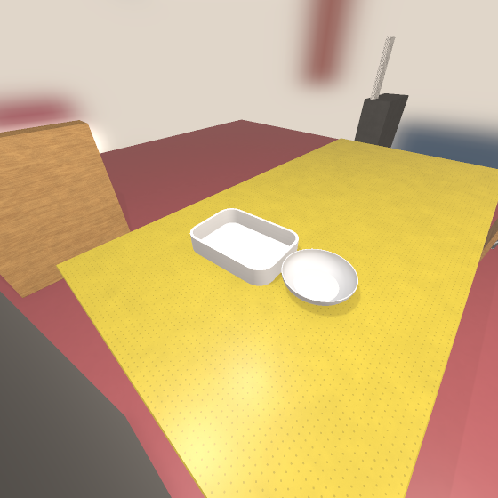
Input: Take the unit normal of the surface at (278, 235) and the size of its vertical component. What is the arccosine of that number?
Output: 89°
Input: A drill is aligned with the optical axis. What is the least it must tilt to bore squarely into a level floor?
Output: 51°
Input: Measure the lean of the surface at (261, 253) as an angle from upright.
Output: 90°
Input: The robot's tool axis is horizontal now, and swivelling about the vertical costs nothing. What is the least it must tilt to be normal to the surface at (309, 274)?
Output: 90°
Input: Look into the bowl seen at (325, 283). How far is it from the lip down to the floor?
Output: 4.0 centimeters
